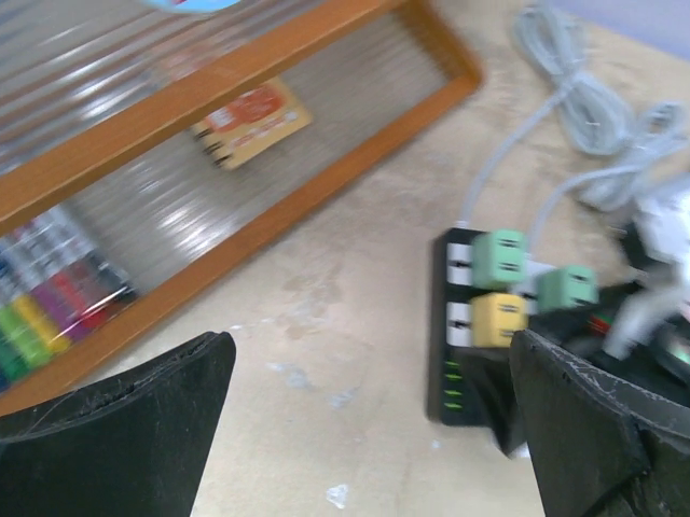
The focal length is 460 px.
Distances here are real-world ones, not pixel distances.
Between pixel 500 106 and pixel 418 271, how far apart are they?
0.645ft

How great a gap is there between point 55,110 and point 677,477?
423mm

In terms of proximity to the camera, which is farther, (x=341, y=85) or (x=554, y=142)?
(x=554, y=142)

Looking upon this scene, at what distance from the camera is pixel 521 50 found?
18.65 inches

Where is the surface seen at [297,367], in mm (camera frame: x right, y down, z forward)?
(-36, 84, 363)

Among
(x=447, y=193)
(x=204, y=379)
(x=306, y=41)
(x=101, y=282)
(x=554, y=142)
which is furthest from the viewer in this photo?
(x=554, y=142)

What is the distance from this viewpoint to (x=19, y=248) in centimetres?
32.2

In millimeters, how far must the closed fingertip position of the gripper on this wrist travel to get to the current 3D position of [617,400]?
78

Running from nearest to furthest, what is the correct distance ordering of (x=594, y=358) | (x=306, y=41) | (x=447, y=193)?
(x=594, y=358) < (x=306, y=41) < (x=447, y=193)

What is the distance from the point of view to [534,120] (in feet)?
1.49

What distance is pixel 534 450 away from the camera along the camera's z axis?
0.12 meters

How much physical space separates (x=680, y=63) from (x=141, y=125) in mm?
599

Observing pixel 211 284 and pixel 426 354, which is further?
pixel 426 354

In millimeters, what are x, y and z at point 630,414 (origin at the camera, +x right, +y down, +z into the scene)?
(49, 27, 75)

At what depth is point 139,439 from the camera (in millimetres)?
99

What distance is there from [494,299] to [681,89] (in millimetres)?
409

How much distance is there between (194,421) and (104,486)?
3.7 cm

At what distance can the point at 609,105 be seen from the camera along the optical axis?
45.1 cm

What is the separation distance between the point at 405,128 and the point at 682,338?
27.4 centimetres

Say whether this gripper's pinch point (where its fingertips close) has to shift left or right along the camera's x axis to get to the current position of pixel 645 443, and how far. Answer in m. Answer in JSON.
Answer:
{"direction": "right", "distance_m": 0.038}

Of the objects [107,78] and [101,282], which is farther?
[107,78]

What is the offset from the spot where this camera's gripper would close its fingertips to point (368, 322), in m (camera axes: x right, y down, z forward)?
(0.012, 0.026, 0.232)

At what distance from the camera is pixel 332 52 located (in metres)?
0.43

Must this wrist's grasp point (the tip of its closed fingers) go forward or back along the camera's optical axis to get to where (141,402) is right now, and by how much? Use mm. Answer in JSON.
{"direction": "back", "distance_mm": 49}

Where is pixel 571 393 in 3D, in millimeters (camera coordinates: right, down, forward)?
(49, 29, 94)

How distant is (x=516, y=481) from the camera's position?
0.37 meters

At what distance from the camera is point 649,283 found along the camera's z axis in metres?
0.18
